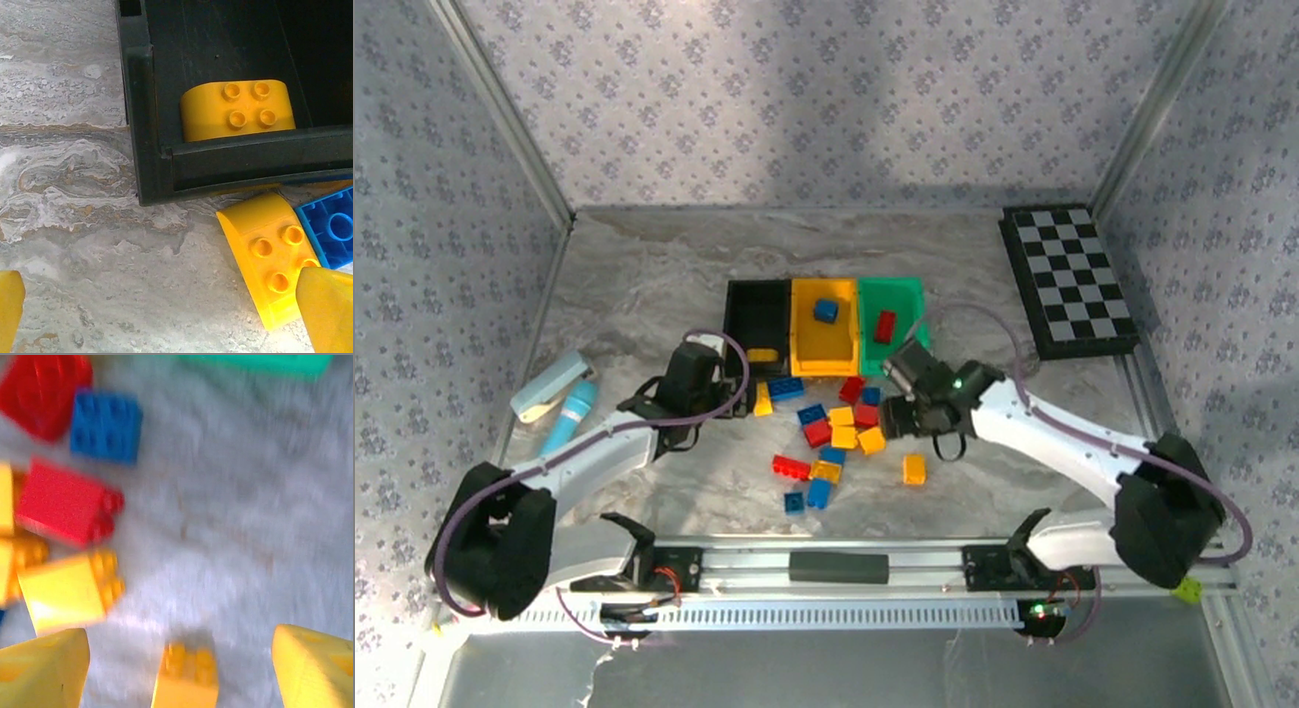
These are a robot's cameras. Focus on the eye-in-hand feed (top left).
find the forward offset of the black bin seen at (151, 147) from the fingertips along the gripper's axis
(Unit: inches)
1.5 inches.
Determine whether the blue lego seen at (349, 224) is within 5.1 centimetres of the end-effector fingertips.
No.
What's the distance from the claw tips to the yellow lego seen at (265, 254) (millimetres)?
64 millimetres.
